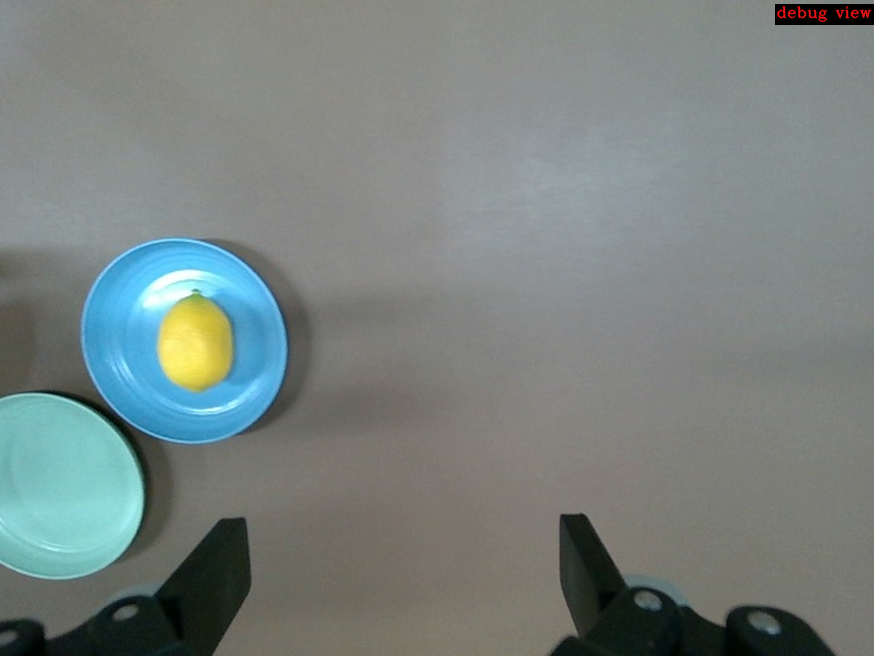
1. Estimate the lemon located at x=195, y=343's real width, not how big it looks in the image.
7.3 centimeters
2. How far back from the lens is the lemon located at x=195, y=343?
45.9 centimeters
